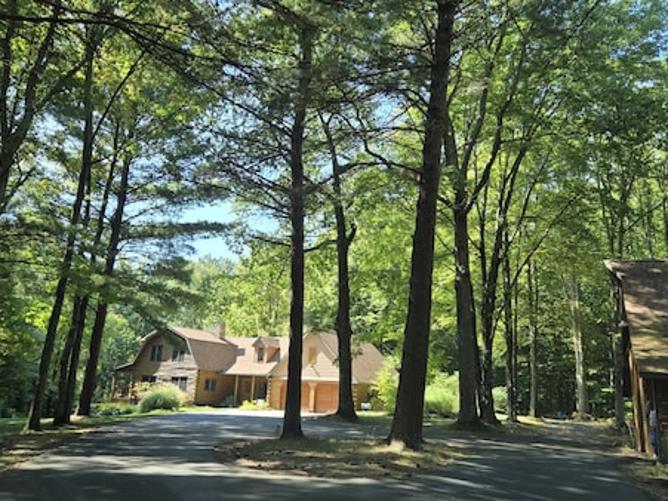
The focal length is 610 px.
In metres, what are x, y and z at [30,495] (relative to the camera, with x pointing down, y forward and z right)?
(3.06, 7.50, -3.79)

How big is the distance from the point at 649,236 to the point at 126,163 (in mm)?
24999

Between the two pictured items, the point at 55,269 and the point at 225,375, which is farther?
the point at 225,375

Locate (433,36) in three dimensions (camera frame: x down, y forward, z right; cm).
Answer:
(-488, 1380, 226)

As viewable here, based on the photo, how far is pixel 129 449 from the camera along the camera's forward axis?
40.2 ft

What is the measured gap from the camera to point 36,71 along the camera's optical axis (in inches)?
493

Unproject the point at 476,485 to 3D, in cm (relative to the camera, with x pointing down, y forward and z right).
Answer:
(343, 909, 207)

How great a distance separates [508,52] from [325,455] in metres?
13.9

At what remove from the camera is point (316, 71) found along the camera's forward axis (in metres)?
9.78

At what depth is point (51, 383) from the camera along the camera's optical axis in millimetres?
36835

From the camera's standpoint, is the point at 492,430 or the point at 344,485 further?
the point at 492,430

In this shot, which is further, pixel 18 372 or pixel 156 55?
pixel 18 372

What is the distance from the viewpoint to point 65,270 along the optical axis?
50.1ft

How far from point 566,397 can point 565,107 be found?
3679 centimetres

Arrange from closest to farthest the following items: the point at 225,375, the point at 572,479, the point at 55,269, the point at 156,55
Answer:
the point at 156,55 < the point at 572,479 < the point at 55,269 < the point at 225,375

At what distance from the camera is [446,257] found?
25.5 meters

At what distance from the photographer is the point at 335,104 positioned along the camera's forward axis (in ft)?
38.7

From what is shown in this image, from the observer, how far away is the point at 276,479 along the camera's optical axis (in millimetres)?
9131

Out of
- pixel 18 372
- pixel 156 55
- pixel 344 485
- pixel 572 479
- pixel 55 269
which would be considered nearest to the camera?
pixel 156 55

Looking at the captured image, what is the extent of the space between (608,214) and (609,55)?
38.6ft

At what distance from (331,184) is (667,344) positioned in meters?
9.10

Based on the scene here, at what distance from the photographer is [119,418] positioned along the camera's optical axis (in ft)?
77.8

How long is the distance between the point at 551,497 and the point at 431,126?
22.9 feet
